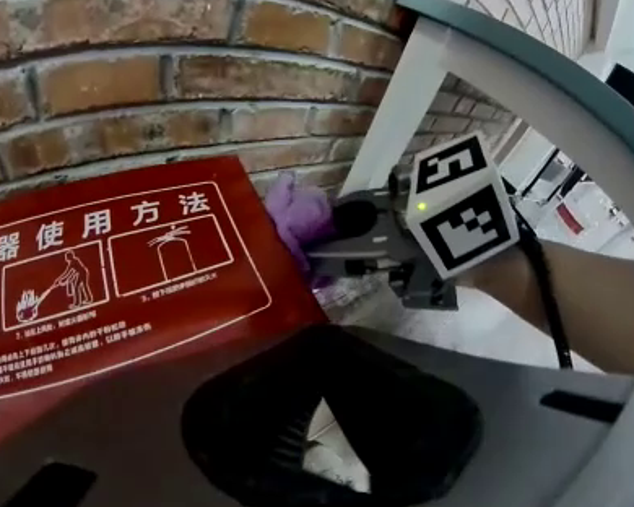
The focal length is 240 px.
1. Can you tell how far pixel [265, 166] is from the camera, in centimetres? Number only.
33.3
2. Can you tell how far pixel [189, 15] is from the camera, in centimetres? Number only.
13.2
3. Can you tell how far pixel [160, 291] is from the camera, in centimetres? Number only.
14.5
4. Can you tell how far pixel [148, 158] is from the camera, in centimetres? Number only.
22.3
5. Can you tell how far pixel [246, 38] is from the camera, in centimetres? Number only.
17.3
6. Can you tell how far pixel [329, 156] is from the camera, in centimetres? Number only.
39.0
7. How far apart are pixel [246, 38] and pixel [135, 290] in real space, point to point, in centimetres? Number only.
23.5
8. how far away is pixel [135, 290] from the camera in this shot
I need it in centimetres. Number only.
13.9
